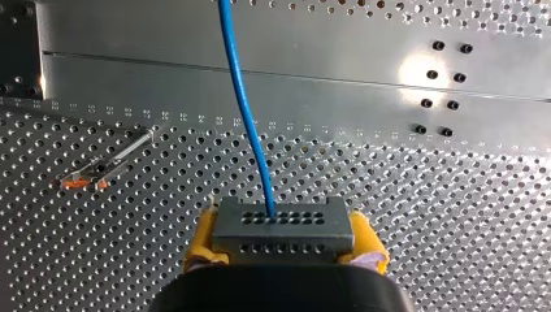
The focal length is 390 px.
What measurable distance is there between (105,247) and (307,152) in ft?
0.898

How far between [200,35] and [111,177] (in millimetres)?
185

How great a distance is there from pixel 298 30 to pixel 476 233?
1.063 ft

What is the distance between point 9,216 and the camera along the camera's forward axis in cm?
47.0

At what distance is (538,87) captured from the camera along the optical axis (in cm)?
42.9

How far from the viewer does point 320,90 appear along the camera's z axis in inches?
16.85

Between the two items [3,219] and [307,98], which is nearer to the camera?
[307,98]

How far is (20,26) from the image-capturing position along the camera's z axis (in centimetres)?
40.1

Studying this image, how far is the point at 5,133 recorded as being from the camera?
0.439 meters

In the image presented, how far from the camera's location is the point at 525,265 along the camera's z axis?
1.631ft

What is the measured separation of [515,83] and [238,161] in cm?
31.6

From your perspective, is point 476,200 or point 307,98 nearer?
point 307,98

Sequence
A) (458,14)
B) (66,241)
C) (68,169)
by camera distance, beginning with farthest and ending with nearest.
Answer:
(66,241) > (68,169) > (458,14)

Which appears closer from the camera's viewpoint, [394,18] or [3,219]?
[394,18]

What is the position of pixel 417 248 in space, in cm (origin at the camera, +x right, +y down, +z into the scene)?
(17.5, 10.2, 48.9)

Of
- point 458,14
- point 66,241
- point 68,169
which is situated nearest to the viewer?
point 458,14

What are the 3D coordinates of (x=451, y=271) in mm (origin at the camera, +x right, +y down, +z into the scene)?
(222, 132, 500)

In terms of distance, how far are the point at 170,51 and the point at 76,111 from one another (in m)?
0.126

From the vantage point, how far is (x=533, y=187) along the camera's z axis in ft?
1.526

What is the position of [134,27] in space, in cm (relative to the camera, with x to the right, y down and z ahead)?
(-14.8, -14.4, 40.7)

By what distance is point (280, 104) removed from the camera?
17.03 inches

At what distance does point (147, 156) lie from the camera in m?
0.449

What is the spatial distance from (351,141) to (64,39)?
12.83 inches
